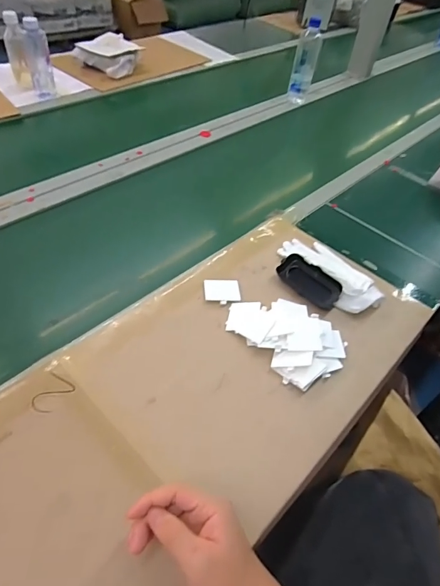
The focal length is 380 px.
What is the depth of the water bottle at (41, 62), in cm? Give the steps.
Edges: (30, 16), (45, 99)
True size ≈ 22.4 cm
Size in pixels = √((45 - 30)² + (99 - 16)²) = 84 px
Distance from the camera = focal length · true size / size in pixels = 380 · 22.4 / 84 = 101.3 cm
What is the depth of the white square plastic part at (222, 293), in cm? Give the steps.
Edges: (203, 292), (240, 292)
True size ≈ 5.9 cm
Size in pixels = 240 - 203 = 37 px
Distance from the camera = focal length · true size / size in pixels = 380 · 5.9 / 37 = 60.6 cm
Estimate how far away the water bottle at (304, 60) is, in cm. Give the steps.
Edges: (316, 17), (294, 103)
True size ≈ 26.3 cm
Size in pixels = √((316 - 294)² + (103 - 17)²) = 89 px
Distance from the camera = focal length · true size / size in pixels = 380 · 26.3 / 89 = 112.3 cm
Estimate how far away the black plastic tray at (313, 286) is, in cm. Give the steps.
Edges: (281, 261), (336, 302)
True size ≈ 11.4 cm
Size in pixels = √((336 - 281)² + (302 - 261)²) = 69 px
Distance from the camera = focal length · true size / size in pixels = 380 · 11.4 / 69 = 62.8 cm
